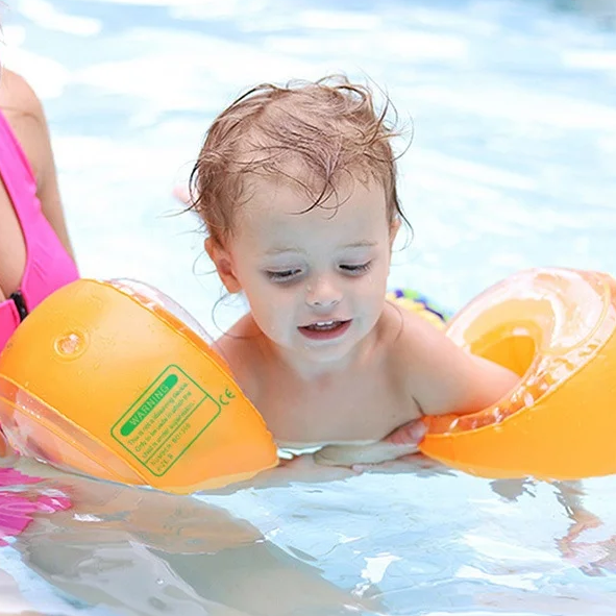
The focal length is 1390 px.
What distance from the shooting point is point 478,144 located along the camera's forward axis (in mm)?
5827

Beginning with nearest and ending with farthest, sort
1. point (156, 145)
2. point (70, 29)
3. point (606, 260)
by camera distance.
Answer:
point (606, 260)
point (156, 145)
point (70, 29)

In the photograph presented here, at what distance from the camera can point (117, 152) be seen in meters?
5.72

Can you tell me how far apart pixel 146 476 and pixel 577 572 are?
0.92 meters

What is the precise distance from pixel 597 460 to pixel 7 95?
1.53m

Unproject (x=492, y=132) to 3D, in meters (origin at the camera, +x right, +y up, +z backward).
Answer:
(0.78, 0.74, -5.94)

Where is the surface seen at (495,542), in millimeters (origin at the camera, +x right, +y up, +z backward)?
(404, -506, -3028)

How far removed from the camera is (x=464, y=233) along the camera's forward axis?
5.10 m

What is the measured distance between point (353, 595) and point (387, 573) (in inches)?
5.3

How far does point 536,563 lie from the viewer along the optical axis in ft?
9.64

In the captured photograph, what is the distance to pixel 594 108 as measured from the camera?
616 cm

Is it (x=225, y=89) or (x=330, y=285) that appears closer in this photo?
(x=330, y=285)

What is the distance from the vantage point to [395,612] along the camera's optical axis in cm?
274

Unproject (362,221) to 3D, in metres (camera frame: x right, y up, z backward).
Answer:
(0.10, 0.16, -2.57)

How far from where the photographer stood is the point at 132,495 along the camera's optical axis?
275 cm

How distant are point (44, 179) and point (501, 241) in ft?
7.36

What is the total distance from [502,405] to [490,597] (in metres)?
0.41

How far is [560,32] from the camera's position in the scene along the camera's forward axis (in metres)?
7.03

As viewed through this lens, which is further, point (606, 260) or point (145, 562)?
point (606, 260)

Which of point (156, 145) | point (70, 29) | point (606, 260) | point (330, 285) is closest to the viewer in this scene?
point (330, 285)

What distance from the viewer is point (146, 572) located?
2702 mm

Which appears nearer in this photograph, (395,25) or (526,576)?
(526,576)

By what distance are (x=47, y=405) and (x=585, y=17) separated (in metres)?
5.20
